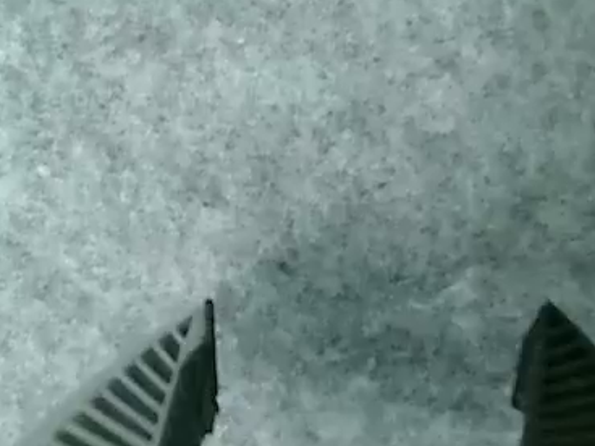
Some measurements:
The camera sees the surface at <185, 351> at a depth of 4.4 in.
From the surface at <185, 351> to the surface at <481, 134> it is 2.5 in.
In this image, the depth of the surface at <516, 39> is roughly 5.0 in.
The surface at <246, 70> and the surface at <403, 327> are 2.1 in apart.
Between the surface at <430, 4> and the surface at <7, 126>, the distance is 3.1 in.
